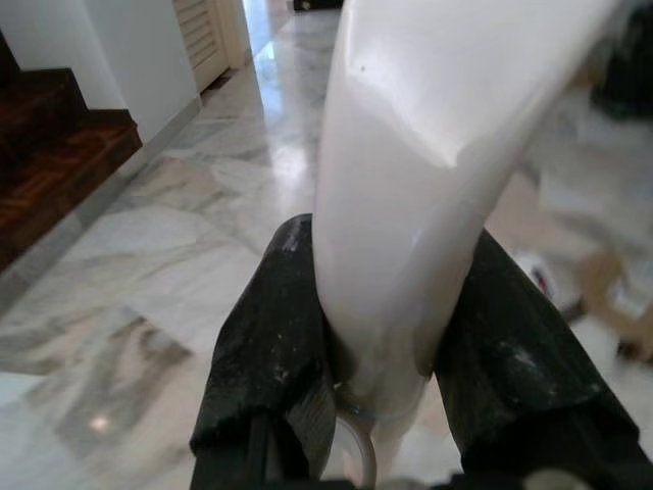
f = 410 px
the spot at (541, 463) distance from lens = 6.8cm.
the spot at (625, 283) camera range = 102.4cm.
dist the spot at (143, 380) to the spot at (109, 456) = 16.9cm.
sensor-to-spot at (143, 380) distance = 97.8cm.
farther object (the spot at (109, 456) | the spot at (377, 415)) = The spot at (109, 456).
